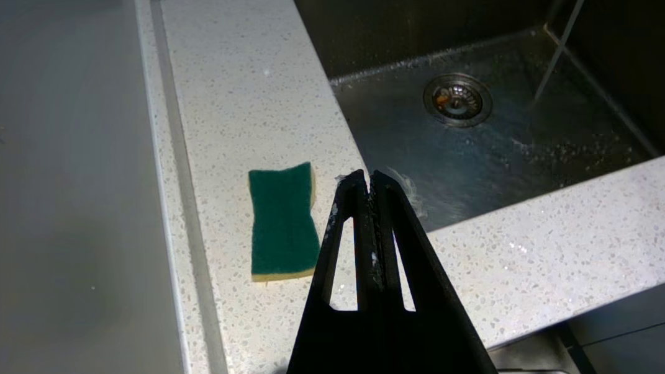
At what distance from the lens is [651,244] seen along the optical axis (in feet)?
1.099

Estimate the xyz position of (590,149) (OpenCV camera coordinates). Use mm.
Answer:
(423, -61, 657)

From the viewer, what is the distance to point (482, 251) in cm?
33.1

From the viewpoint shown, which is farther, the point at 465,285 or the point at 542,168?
the point at 542,168

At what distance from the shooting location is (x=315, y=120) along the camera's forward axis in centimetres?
39.6

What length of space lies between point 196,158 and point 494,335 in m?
0.298

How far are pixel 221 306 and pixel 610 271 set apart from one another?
0.313m

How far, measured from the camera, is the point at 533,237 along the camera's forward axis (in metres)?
0.337

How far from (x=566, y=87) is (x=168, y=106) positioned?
2.227 feet

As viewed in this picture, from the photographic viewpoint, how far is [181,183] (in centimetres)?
32.7

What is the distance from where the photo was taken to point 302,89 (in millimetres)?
417

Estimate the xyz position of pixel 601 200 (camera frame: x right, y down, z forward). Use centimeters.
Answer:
(24.1, 1.2, 35.7)

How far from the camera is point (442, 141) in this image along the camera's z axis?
2.181ft

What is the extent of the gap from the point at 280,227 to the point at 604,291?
264mm

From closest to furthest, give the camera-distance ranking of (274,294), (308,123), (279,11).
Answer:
(274,294) → (308,123) → (279,11)

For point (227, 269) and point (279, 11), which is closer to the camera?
point (227, 269)

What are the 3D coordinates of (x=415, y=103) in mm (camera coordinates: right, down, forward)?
(144, -145, 707)

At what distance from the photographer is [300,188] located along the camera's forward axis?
35.3 centimetres

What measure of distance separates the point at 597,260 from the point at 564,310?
5.7 centimetres

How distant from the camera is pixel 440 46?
73.8 centimetres

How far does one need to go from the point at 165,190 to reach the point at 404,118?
18.43 inches

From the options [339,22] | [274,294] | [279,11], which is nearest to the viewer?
[274,294]

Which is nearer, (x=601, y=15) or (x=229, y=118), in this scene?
(x=229, y=118)
